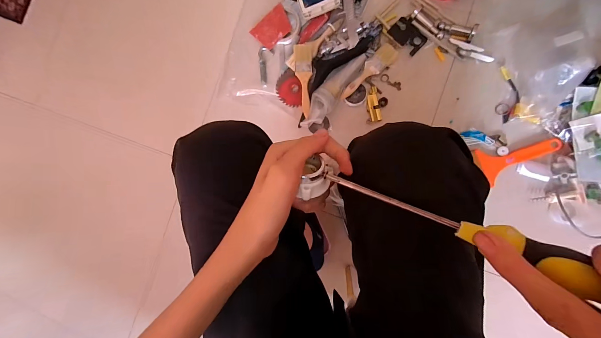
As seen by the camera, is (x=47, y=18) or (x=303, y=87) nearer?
(x=303, y=87)

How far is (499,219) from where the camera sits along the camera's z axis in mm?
624

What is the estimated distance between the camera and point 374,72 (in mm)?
656

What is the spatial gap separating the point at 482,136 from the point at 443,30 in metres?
0.29

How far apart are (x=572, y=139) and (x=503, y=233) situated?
67.5 centimetres

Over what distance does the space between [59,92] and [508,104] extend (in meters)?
1.62

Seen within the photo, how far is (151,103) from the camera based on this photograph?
1.25 metres

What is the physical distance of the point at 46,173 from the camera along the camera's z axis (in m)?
1.36

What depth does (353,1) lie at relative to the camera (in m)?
0.66

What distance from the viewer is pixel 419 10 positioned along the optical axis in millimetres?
646

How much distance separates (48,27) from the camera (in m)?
0.92

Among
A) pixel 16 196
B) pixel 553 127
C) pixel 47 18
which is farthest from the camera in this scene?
pixel 16 196

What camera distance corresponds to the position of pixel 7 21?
926mm

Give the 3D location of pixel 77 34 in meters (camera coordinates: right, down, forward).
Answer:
(-0.833, -0.502, 0.965)

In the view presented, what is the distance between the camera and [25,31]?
91.7 cm

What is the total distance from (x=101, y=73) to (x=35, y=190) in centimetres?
80.4

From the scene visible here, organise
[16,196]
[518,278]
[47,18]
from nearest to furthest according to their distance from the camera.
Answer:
[518,278], [47,18], [16,196]

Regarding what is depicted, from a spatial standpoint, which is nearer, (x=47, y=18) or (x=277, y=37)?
(x=277, y=37)

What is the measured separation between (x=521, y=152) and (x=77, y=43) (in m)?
1.50

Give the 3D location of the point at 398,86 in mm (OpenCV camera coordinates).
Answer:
(258, -217, 679)

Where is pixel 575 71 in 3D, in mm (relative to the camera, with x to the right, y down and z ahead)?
(605, -215, 567)

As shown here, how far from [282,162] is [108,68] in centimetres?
128.1

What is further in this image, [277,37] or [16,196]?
[16,196]
